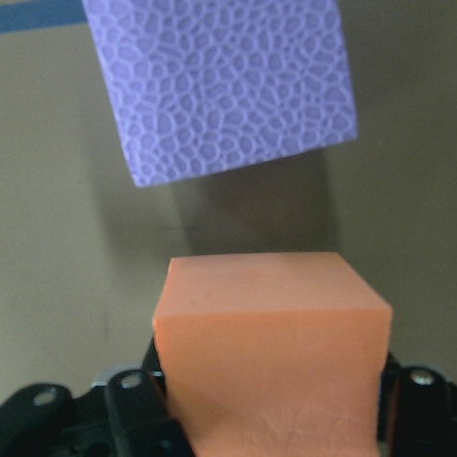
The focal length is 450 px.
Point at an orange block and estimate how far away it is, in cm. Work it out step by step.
Position in the image: (272, 340)
Edges: (159, 355), (386, 355)
Apparent size = 386 - 159 = 227 px
Physical size: about 5.9 cm
Distance = focal length * physical size / apparent size = 450 * 5.9 / 227 = 11.7 cm
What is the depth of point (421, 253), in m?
0.18
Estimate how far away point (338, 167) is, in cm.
17.7
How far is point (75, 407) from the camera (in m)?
0.10
